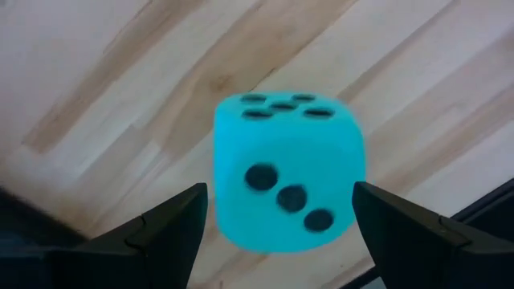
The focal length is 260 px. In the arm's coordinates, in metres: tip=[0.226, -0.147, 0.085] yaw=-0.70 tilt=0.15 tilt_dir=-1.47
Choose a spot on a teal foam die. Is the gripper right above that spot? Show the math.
Teal foam die: pixel (285, 181)
Going straight down, the gripper lands at: (275, 169)
Error right in the picture ≈ 0.004 m
Error up in the picture ≈ -0.007 m
Picture right, in the arm's axes = (cos(yaw), sin(yaw)) = (cos(-0.70), sin(-0.70)) = (0.765, -0.644)
Picture up, in the arm's axes = (-sin(yaw), cos(yaw)) = (0.644, 0.765)
Move = error right * picture right + error up * picture up = 0.004 * (0.765, -0.644) + (-0.007) * (0.644, 0.765) = (-0.001, -0.008) m
Target = tip + move = (0.226, -0.147) + (-0.001, -0.008) = (0.225, -0.155) m
Length of the move = sqrt((-0.001)^2 + (-0.008)^2) = 0.008 m
Lined up (within 0.02 m)? 0.008 < 0.02, so yes
